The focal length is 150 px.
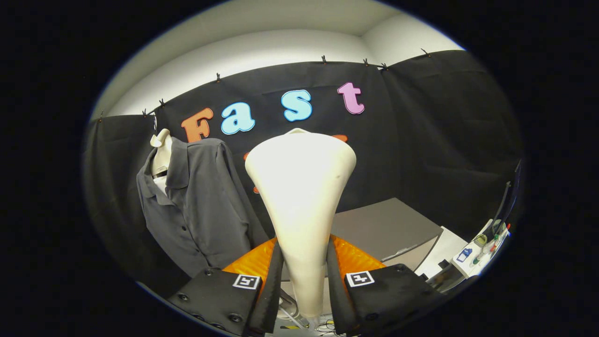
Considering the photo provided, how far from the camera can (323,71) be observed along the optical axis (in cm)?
91.2

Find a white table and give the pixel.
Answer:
[445,252]

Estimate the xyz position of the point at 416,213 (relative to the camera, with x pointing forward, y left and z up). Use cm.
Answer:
(44.9, -43.1, -16.7)

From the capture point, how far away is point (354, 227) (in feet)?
1.619

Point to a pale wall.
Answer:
[261,52]

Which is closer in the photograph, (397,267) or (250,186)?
(397,267)

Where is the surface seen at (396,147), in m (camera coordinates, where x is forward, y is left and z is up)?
(1.155, -0.821, 0.275)

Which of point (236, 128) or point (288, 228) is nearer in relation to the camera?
point (288, 228)

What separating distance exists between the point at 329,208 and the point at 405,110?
1336 millimetres

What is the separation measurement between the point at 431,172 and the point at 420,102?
62.8 centimetres

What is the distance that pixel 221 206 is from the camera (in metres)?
0.358

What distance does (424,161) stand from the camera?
91.5 centimetres

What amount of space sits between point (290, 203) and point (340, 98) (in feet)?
3.750

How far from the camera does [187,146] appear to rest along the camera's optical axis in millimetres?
333

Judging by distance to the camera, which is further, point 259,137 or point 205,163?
point 259,137

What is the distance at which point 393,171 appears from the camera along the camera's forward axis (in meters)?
1.203

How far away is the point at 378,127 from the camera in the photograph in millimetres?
1091

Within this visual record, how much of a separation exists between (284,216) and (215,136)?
3.420 ft

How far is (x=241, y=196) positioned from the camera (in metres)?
0.378
